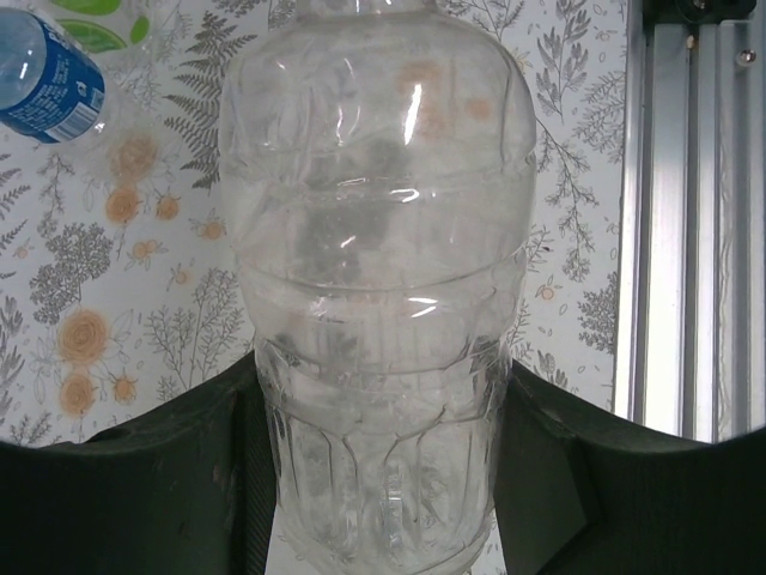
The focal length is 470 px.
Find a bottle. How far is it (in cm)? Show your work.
Position in the image: (60, 102)
Endpoints: (35, 138), (95, 65)
Span in pixels = √((95 − 35)² + (138 − 65)²) = 94 px
True span ≈ 5.9 cm
Distance = focal length × true span / span in pixels = 470 × 5.9 / 94 = 29.5 cm
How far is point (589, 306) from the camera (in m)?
0.309
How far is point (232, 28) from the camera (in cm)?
38.5
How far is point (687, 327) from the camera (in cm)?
29.9
